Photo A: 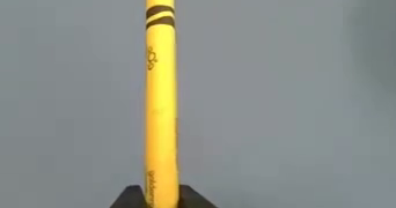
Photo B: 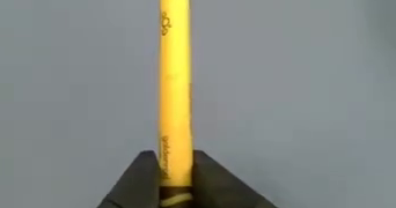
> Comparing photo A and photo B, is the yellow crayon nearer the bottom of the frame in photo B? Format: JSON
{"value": "no"}
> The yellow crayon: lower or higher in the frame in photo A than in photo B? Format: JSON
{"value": "lower"}
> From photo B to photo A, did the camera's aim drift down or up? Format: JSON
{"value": "up"}
